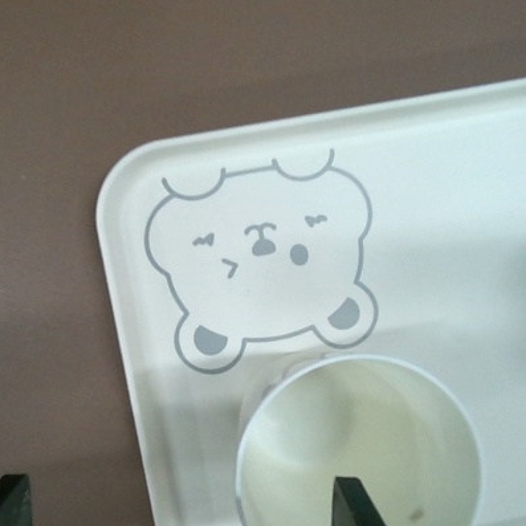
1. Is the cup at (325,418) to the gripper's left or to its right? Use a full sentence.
In the photo, the cup is found to the right of the gripper.
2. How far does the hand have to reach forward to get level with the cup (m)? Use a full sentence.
Moving straight along its axis, the tool tip reaches the level of the cup after 0.072 meters.
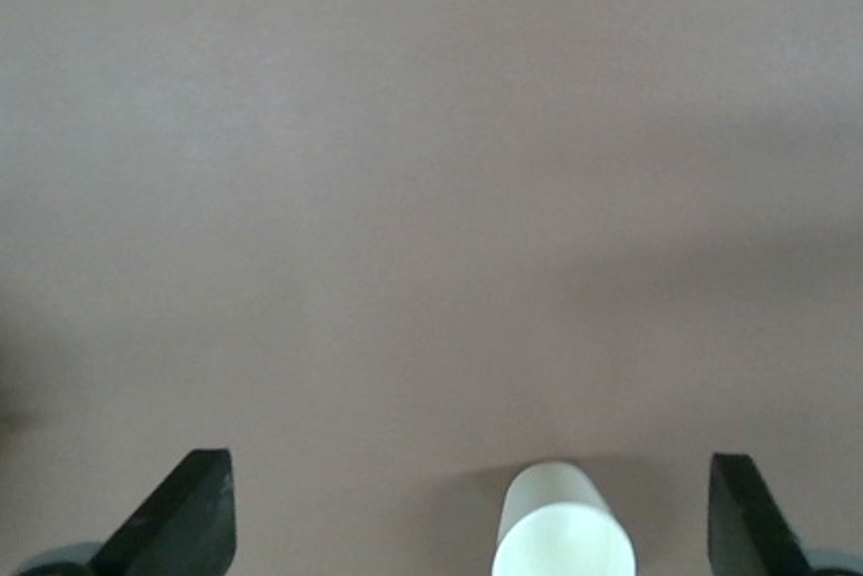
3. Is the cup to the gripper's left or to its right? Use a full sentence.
In the photo, the cup is found to the right of the gripper.
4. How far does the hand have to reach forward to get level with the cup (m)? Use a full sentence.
Moving straight along its axis, the tool tip reaches the level of the cup after 0.254 meters.
